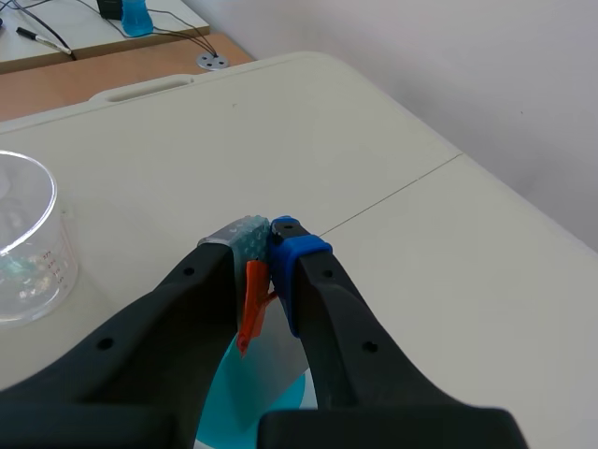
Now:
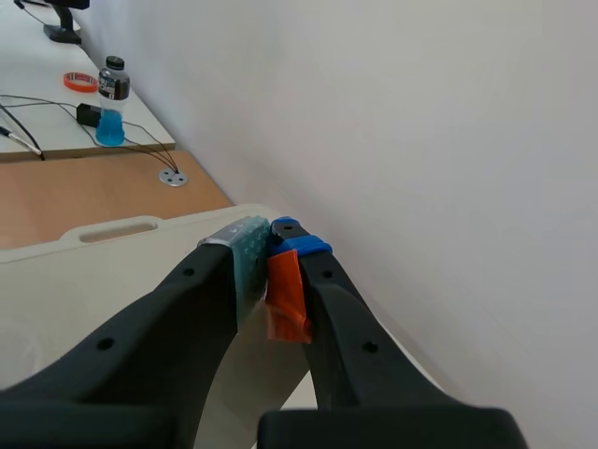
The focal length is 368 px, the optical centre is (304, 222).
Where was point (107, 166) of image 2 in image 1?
[141, 59]
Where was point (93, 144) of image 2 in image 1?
[123, 37]
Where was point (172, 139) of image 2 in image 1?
[205, 23]
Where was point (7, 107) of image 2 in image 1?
[28, 7]
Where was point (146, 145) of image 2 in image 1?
[178, 31]
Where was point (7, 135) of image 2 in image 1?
[33, 38]
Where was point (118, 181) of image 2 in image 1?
[155, 72]
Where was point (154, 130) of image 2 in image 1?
[184, 15]
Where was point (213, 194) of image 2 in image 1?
hidden
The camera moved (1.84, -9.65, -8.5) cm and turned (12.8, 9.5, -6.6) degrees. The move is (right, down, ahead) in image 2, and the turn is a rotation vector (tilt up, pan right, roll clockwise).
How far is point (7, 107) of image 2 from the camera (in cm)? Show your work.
Same point in image 1: (28, 7)
Lens distortion: small
Without the rotation = (28, 7) rotated by (-12.8, -9.5, 6.6) degrees = (-16, 52)
Shift in y = 52 - 107 = -55 px
Pixels from centre = 52 - 222 = -170 px
Depth = (focal length · move down - pixels from centre · move ahead) / shift = (368 · (-9.65) - (-170) · (-8.5)) / (-55) = (-3551.2 - 1445) / (-55) = -4996.2 / (-55) = 90.8 cm
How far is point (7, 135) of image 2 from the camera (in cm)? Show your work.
Same point in image 1: (33, 38)
Lens distortion: too large to triangulate
Depth ≈ 83.3 cm
